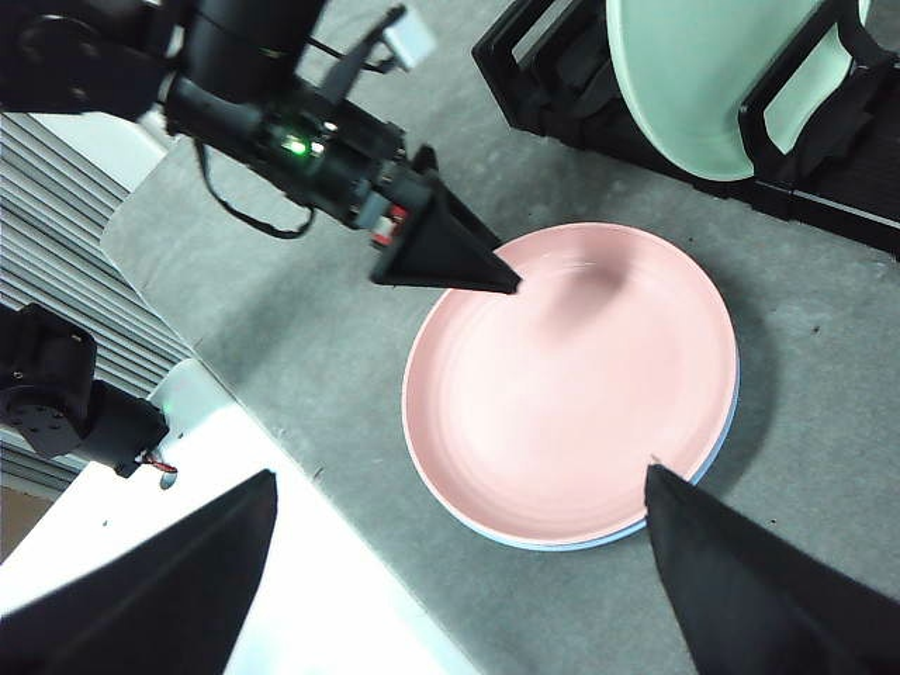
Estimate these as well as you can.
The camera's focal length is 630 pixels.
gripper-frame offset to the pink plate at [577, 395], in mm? right: 70 millimeters, down: 101 millimeters and forward: 240 millimeters
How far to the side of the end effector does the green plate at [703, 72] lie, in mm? right: 139 millimeters
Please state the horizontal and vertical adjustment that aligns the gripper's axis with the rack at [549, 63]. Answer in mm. right: 64 millimeters and up: 89 millimeters
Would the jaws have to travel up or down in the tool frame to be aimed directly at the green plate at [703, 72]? up
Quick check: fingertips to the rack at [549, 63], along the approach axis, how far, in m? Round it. 0.40 meters
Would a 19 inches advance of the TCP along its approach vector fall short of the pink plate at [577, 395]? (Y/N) N
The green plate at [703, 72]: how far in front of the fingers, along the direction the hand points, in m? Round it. 0.29 meters
